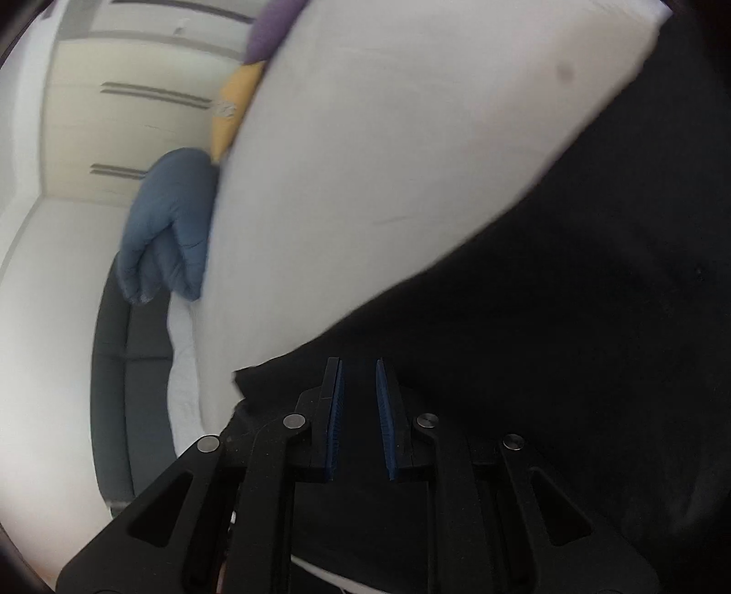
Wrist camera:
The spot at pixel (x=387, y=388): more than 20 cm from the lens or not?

No.

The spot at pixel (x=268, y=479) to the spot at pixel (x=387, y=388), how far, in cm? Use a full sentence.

Measured point to point, the spot at pixel (x=268, y=479) and the spot at pixel (x=387, y=388) are 6.0 cm apart.

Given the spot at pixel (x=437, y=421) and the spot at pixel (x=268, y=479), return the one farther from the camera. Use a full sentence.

Seen from the camera, of the spot at pixel (x=437, y=421) and the spot at pixel (x=268, y=479) the further one is the spot at pixel (x=437, y=421).

